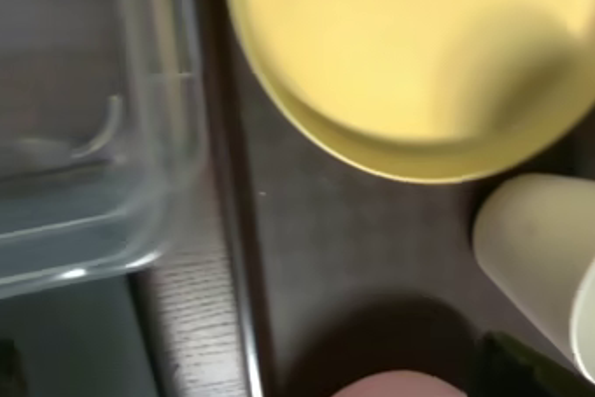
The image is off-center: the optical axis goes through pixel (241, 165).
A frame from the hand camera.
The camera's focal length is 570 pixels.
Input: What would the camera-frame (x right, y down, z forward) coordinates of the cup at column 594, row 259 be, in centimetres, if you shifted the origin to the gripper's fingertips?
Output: 12.0, -0.2, 9.6
